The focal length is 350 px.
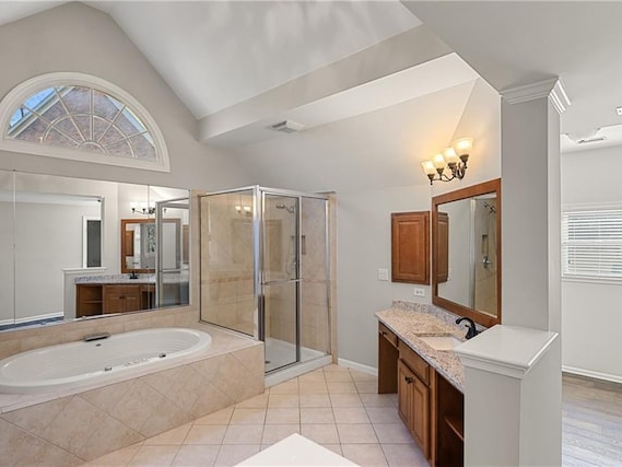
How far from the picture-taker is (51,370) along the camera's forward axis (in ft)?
9.57

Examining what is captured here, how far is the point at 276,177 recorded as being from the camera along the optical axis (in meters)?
4.45

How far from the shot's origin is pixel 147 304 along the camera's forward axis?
3.65 m

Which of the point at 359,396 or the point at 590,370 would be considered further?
the point at 590,370

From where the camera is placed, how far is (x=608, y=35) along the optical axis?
1.36m

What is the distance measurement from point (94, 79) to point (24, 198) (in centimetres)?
127

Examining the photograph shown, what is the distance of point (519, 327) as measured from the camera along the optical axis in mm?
1771

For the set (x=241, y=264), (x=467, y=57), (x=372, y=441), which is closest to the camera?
(x=467, y=57)

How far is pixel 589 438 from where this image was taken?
2846 mm

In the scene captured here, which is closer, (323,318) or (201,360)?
(201,360)

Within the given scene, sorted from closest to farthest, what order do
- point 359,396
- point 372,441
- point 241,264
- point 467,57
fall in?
point 467,57
point 372,441
point 359,396
point 241,264

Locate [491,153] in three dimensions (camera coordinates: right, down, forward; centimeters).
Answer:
(126, -56, 254)

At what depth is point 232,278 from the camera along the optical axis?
4.15m

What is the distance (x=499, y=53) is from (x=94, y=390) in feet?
10.00

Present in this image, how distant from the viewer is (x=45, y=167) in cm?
301

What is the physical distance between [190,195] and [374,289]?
2.33 meters

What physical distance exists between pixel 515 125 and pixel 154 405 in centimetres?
303

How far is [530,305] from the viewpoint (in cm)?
175

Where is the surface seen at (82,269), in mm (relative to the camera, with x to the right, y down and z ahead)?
(-2163, 341, 3257)

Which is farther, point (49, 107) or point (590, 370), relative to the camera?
point (590, 370)

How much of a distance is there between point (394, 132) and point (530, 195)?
1.63 meters

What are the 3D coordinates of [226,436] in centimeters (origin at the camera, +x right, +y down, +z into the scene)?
(-65, 156, 270)

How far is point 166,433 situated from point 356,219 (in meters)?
2.78
